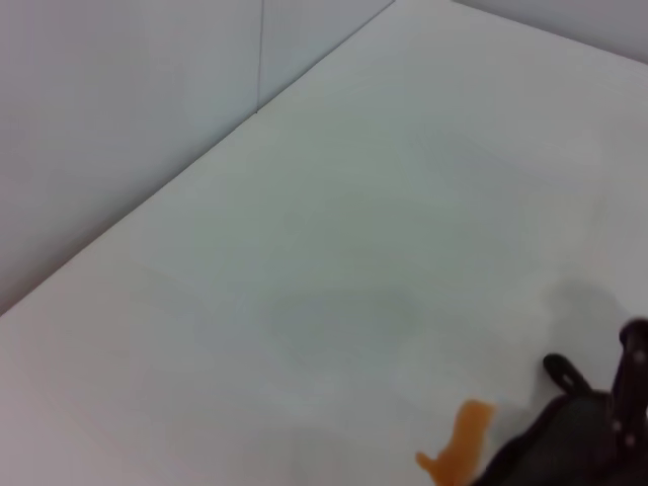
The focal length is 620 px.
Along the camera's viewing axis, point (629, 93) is 695 millimetres out.
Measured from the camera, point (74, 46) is 363 millimetres away.
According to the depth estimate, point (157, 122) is 465 millimetres from the camera.
